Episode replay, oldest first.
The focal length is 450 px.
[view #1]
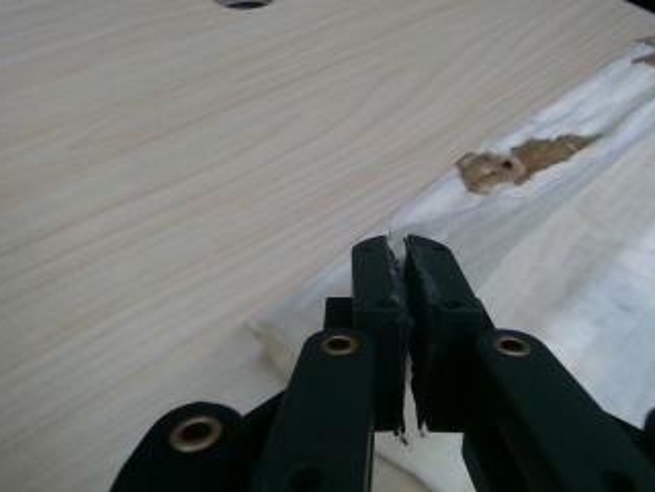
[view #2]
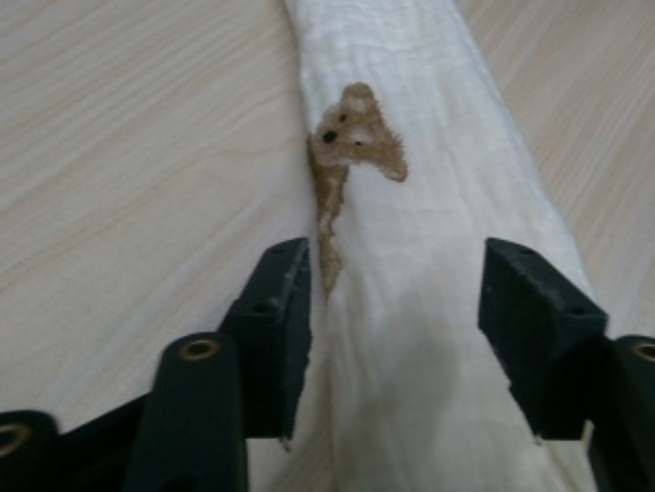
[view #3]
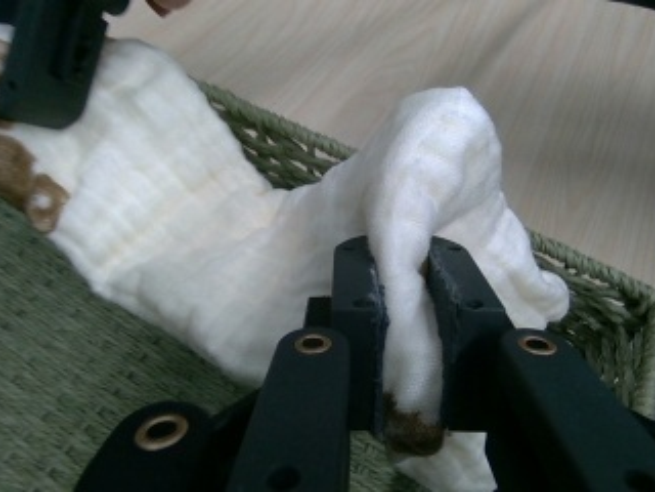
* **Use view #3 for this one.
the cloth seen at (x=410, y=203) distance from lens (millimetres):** 108
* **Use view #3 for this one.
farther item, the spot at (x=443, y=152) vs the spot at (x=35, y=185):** spot at (x=35, y=185)
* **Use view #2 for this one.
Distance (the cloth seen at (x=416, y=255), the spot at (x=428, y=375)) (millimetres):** 39
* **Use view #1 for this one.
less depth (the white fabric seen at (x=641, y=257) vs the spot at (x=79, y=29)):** white fabric seen at (x=641, y=257)
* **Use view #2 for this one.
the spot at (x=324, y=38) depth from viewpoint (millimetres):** 189
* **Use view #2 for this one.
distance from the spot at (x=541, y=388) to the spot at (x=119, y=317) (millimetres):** 120
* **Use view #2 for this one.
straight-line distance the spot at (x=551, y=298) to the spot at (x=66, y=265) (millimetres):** 143
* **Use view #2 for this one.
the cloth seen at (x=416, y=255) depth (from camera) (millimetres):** 138
